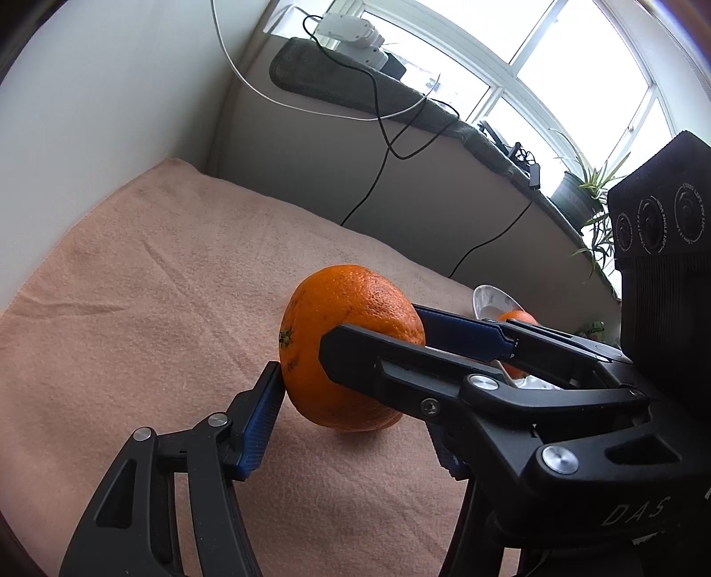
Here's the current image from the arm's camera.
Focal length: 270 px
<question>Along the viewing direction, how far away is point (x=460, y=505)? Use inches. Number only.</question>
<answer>5.6</answer>
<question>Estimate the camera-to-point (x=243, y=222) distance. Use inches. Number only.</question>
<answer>9.3</answer>
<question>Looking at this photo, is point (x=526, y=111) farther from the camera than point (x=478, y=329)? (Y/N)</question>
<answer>Y</answer>
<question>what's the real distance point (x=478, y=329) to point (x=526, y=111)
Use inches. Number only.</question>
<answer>52.4</answer>
